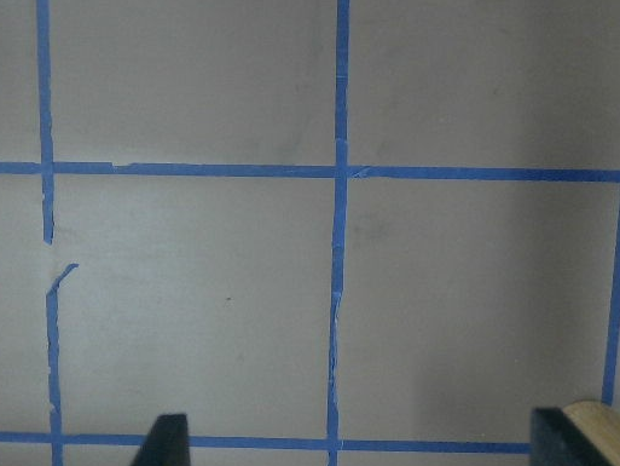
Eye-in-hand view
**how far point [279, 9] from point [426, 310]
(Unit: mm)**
In the real scene, point [279, 9] and point [426, 310] are separated by 275 mm, point to point.

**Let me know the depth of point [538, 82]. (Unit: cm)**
The camera is separated from point [538, 82] by 44.9 cm.

